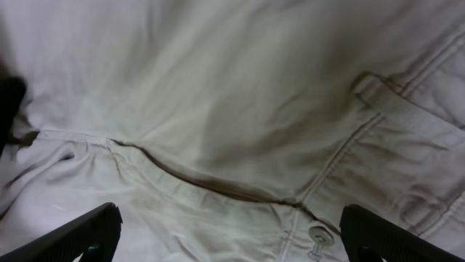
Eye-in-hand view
**Question:** What's the left/right, up/down, in/out move that gets the jaws onto the button at (318, 234) (millimeters)? Number only. Count left and down and forward as positive.
**Answer:** (-64, +68, +52)

